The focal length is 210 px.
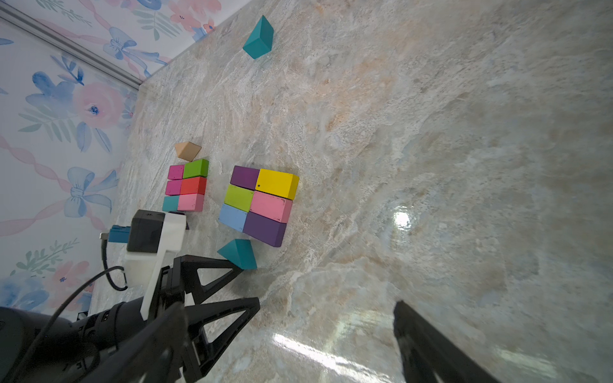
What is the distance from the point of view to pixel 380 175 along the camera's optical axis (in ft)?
0.753

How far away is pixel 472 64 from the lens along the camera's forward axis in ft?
0.660

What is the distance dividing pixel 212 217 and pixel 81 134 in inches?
24.57

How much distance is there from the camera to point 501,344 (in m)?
0.158

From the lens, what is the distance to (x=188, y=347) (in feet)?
0.634

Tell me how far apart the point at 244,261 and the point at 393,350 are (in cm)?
18.7

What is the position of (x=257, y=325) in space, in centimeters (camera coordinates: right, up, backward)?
(-4.6, -16.3, -28.0)

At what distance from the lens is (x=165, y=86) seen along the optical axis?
0.602m

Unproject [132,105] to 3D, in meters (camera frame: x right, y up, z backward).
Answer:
(-0.581, 0.293, -0.780)

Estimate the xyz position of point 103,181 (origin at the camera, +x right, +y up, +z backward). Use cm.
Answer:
(-61.8, 3.2, -70.0)

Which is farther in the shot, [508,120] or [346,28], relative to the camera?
[346,28]

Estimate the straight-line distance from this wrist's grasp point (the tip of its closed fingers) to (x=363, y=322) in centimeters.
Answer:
15.2

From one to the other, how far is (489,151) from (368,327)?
0.183m

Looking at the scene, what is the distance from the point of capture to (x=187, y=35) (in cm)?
57.2

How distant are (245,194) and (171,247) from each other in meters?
0.130

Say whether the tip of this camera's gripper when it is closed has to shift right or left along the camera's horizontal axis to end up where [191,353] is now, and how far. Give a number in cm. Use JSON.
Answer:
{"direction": "left", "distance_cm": 9.3}

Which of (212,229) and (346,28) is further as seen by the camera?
(212,229)

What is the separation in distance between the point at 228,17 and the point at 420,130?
52.2 cm

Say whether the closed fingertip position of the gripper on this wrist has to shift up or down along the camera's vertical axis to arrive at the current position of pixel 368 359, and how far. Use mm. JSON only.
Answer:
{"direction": "down", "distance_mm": 97}

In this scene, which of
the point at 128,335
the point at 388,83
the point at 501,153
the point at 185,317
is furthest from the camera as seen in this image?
the point at 388,83

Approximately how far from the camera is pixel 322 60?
0.303 m

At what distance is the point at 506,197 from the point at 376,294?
0.433 feet

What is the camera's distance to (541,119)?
0.168 m

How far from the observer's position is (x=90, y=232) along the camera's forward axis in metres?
0.671

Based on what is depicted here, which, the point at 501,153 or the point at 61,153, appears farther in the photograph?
the point at 61,153

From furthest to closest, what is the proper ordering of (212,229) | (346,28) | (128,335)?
(212,229) → (346,28) → (128,335)

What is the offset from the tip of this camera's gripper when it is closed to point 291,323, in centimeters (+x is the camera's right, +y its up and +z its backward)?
(-0.3, -9.5, -15.9)
